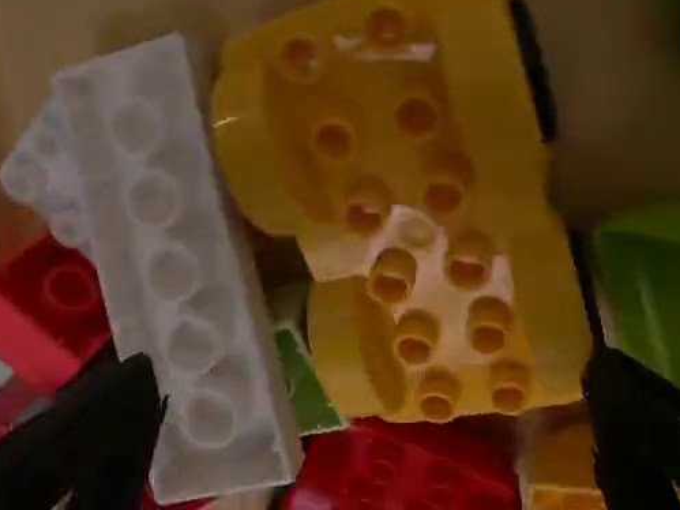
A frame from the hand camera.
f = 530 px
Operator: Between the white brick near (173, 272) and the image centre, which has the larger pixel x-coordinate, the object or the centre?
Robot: The centre
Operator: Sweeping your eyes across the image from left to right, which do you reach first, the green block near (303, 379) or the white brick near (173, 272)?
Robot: The white brick
